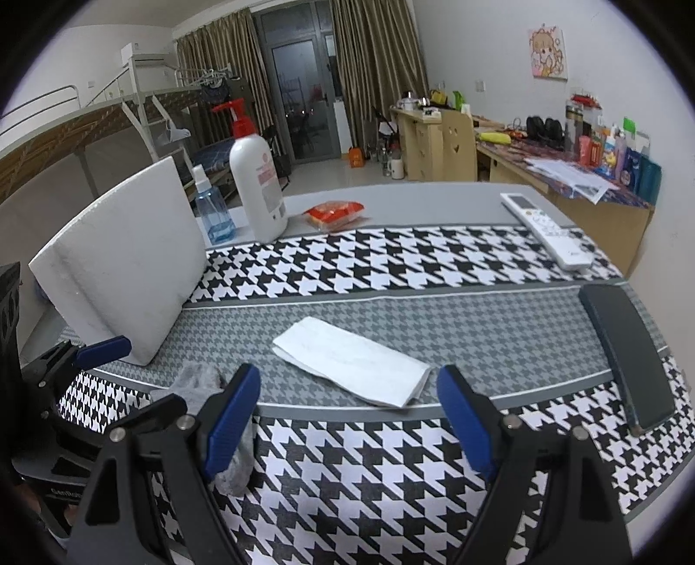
Guess how far the pump bottle at (258, 183) is from the lens. I need it in cm. -> Maybe 29 centimetres.
